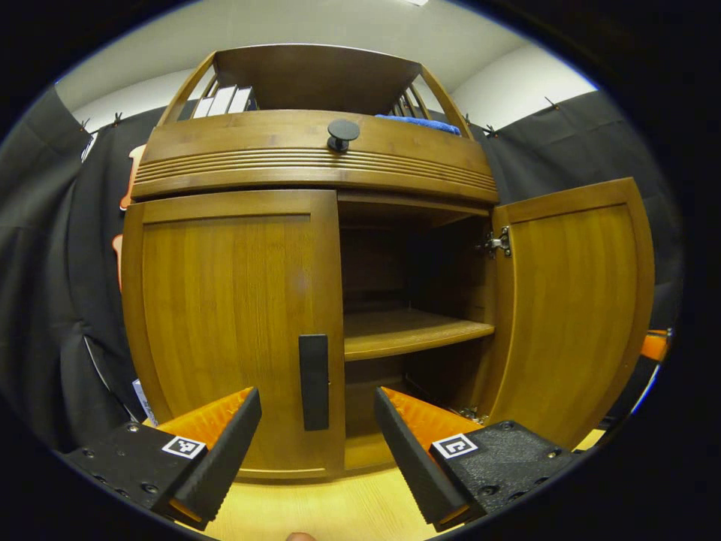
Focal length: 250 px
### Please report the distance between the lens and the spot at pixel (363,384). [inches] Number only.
25.6

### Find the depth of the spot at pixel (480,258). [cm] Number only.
39.6

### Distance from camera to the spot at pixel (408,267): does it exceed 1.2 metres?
Nope

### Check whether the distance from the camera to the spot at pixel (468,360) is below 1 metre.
Yep

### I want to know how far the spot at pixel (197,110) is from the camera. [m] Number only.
0.295

